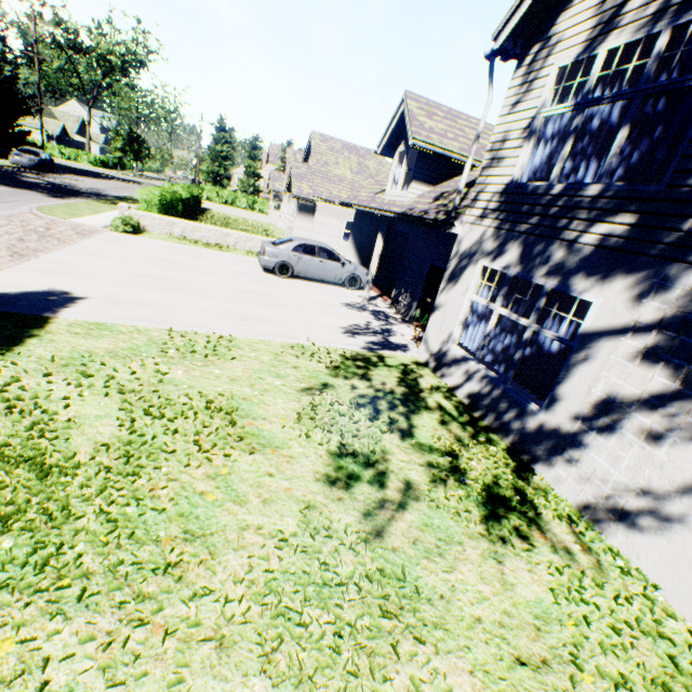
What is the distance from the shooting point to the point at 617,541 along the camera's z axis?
174 inches

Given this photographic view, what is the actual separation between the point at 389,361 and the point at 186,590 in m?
6.41

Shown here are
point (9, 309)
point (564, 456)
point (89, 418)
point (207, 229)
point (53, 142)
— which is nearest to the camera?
point (89, 418)

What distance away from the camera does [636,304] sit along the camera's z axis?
14.8ft

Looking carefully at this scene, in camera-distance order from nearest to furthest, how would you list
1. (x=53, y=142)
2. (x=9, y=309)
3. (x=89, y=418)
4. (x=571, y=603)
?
(x=571, y=603)
(x=89, y=418)
(x=9, y=309)
(x=53, y=142)

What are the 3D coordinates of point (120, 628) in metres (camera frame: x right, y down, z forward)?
(-1.66, 2.08, 2.54)

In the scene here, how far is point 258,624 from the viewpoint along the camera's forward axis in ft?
9.09

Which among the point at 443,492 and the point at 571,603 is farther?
the point at 443,492

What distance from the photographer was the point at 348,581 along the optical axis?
3.21 meters

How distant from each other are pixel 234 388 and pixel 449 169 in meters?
10.0

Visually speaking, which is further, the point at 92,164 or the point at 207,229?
the point at 92,164

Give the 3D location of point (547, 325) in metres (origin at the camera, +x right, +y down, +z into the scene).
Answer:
(3.53, -0.35, 6.06)

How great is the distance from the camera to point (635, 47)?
16.9ft

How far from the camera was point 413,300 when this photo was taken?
12.4 meters

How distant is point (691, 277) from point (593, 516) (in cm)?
327

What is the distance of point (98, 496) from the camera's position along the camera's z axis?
3453 millimetres

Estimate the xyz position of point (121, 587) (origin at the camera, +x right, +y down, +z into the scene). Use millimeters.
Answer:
(-1790, 1928, 2760)

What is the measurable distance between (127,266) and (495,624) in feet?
39.8

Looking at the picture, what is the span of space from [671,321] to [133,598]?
244 inches

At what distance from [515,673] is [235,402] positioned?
447 cm

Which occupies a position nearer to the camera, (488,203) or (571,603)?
(571,603)

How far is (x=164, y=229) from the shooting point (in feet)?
55.2

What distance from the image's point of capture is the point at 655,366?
4.25 metres
